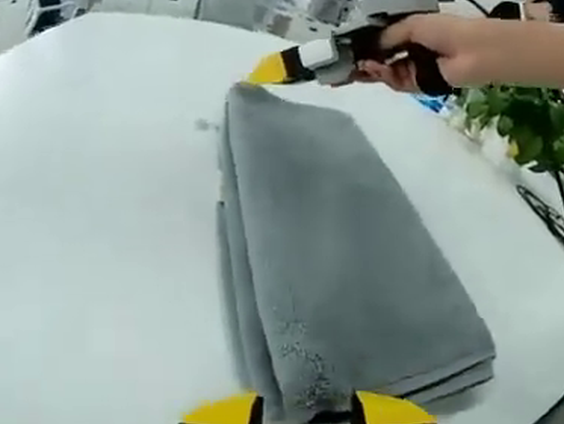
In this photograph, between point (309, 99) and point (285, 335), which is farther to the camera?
point (309, 99)

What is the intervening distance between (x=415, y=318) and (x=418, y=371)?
0.124ft

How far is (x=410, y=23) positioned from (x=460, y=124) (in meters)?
0.790

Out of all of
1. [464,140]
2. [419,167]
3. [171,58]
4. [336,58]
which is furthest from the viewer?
[464,140]

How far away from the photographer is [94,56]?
43.6 centimetres

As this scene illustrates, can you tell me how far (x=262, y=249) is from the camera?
0.633 feet

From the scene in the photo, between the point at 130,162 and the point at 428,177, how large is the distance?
0.387 meters

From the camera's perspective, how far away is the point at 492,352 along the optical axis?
0.167 m

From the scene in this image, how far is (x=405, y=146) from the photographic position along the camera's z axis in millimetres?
510

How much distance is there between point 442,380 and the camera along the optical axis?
0.153 meters

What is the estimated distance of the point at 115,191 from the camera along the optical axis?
0.218 meters

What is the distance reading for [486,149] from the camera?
78.9 cm

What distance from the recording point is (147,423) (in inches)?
4.42

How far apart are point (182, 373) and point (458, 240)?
0.317 metres

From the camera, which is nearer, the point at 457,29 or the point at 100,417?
the point at 100,417

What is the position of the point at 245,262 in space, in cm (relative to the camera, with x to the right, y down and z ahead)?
(-2.2, 3.0, 19.4)

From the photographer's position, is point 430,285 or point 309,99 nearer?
point 430,285

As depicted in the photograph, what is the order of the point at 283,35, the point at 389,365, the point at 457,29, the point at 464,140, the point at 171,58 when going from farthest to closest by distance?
the point at 283,35 > the point at 464,140 > the point at 171,58 > the point at 457,29 > the point at 389,365

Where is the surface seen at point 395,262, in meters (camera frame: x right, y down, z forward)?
(0.080, 0.035, 0.215)

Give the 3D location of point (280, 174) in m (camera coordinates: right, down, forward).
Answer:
(-0.002, -0.030, 0.260)

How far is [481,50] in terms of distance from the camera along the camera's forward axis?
176mm

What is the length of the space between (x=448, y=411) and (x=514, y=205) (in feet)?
1.811

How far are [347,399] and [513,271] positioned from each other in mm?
326
